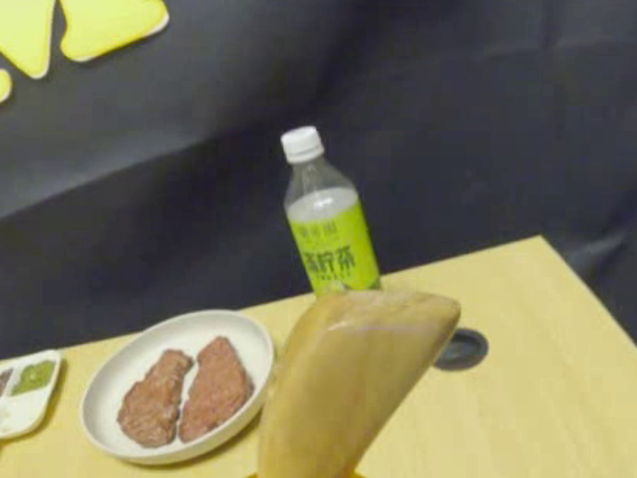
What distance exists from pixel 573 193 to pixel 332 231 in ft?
1.472

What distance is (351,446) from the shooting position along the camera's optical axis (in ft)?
0.302

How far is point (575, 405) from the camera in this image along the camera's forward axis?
1.013 feet

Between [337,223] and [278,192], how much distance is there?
281 millimetres

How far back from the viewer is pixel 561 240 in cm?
68.9

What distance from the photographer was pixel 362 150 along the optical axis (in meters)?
0.642

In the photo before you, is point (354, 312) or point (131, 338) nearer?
point (354, 312)

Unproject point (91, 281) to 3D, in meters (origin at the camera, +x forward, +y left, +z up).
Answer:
(0.686, 0.339, -0.067)

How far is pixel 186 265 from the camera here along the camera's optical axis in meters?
0.693

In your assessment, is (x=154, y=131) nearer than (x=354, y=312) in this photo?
No

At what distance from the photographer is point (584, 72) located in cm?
57.3

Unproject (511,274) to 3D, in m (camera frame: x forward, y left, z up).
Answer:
(0.477, -0.196, -0.038)

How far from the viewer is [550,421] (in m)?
0.304

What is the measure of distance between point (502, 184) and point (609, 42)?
28.7cm

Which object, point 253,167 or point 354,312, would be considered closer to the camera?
point 354,312

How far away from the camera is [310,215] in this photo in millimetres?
397

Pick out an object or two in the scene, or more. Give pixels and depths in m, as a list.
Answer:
- plate (106, 402): 0.440 m
- wooden spoon (335, 408): 0.089 m

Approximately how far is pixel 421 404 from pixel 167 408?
0.225m
